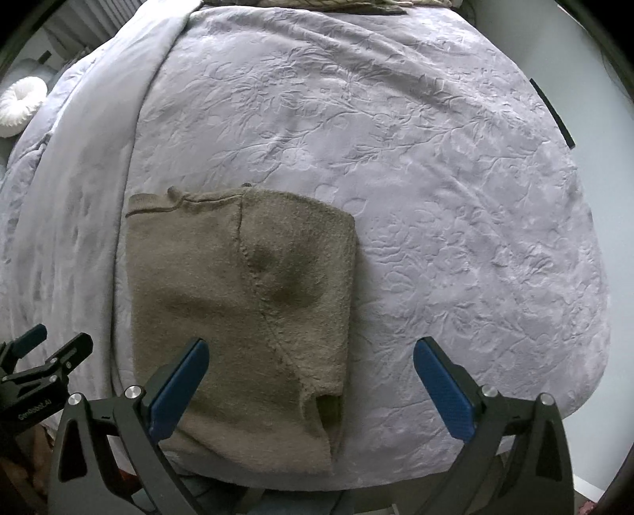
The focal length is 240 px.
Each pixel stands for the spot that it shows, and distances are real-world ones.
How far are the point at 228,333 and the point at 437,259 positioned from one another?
0.705ft

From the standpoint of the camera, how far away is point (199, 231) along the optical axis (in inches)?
9.00

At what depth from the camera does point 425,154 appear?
0.808 ft

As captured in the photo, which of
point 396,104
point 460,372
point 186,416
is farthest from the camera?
point 396,104

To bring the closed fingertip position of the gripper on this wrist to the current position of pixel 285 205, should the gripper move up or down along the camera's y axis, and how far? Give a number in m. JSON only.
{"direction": "up", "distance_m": 0.098}

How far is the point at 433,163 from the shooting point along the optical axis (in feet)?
0.80

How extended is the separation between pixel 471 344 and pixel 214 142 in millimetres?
384

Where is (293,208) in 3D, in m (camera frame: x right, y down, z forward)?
(-0.017, -0.058, 0.221)

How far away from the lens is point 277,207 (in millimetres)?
221

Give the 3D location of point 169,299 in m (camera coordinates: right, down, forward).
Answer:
(-0.135, 0.027, 0.202)

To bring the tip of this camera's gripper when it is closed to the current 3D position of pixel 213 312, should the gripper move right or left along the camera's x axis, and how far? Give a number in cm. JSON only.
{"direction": "left", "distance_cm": 8.7}

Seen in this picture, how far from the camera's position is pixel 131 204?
0.785ft

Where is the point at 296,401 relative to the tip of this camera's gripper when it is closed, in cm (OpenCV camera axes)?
(-1.4, 7.7, 6.1)

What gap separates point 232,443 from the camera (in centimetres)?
17.6

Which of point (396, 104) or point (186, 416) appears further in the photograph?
point (396, 104)

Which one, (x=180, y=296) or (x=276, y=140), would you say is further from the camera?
(x=276, y=140)

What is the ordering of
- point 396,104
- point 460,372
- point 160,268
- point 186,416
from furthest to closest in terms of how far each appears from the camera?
point 396,104, point 160,268, point 186,416, point 460,372

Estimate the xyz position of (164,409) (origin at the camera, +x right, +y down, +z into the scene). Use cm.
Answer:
(-4.9, 4.7, 6.1)

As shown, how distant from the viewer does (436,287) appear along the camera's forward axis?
0.739ft

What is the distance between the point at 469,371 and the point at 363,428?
128 mm

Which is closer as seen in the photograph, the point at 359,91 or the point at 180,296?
the point at 180,296

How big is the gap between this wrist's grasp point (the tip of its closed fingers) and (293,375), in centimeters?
8.2

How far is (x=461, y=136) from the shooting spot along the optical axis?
0.24 metres

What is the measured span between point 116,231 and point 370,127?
0.36 meters

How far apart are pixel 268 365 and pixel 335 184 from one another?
0.19 meters

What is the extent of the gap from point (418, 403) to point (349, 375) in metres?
0.08

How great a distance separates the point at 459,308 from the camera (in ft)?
0.72
